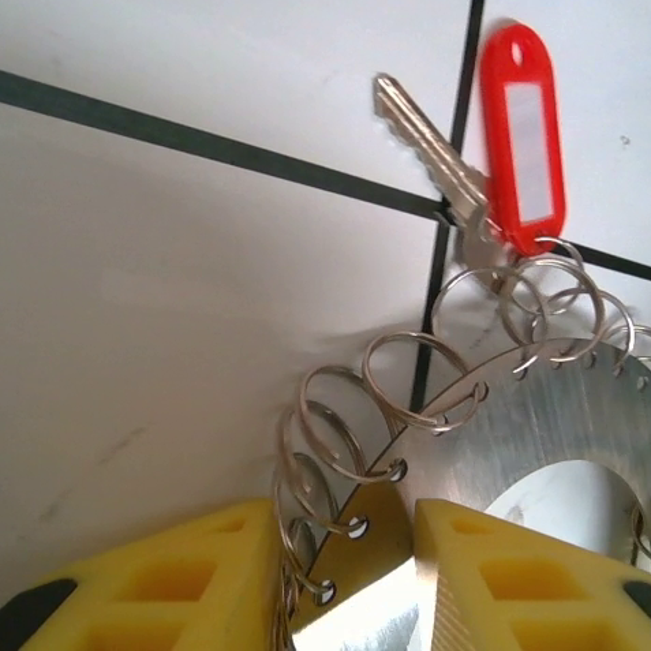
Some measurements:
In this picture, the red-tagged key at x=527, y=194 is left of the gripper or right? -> right
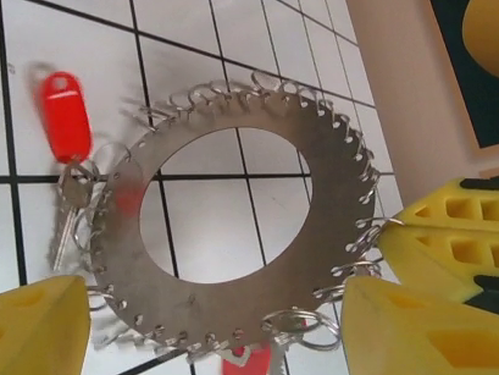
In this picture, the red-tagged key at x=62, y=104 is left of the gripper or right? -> left
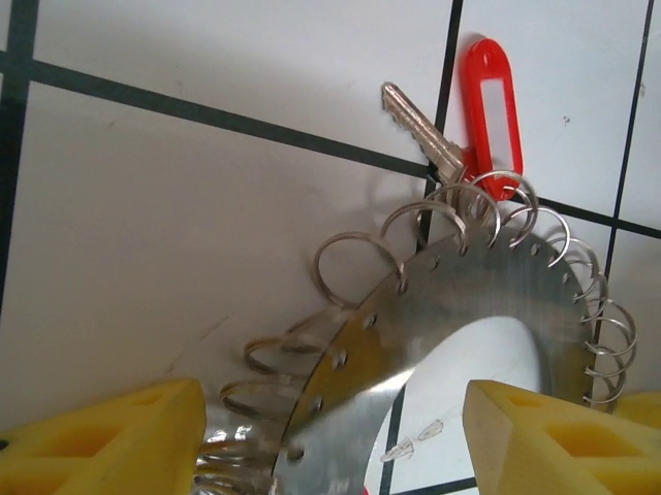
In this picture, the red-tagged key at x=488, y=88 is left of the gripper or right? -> right
